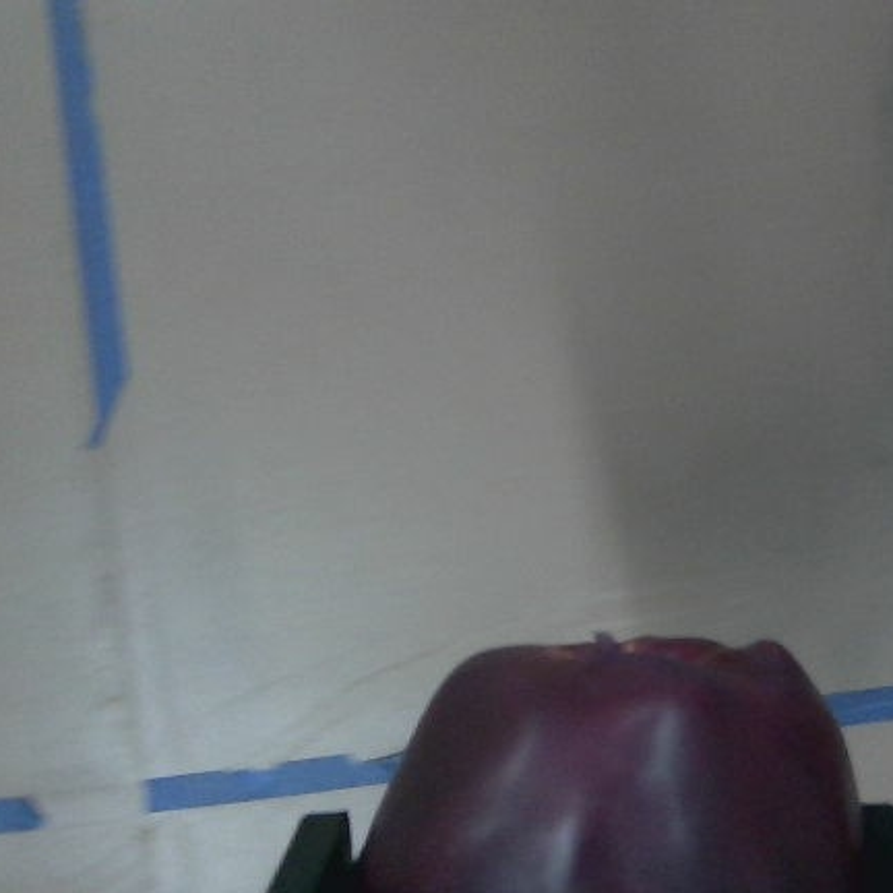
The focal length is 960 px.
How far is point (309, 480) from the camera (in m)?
0.265
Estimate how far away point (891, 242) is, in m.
0.261
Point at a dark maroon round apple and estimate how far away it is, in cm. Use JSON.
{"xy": [612, 817], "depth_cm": 13.2}
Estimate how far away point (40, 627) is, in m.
0.268
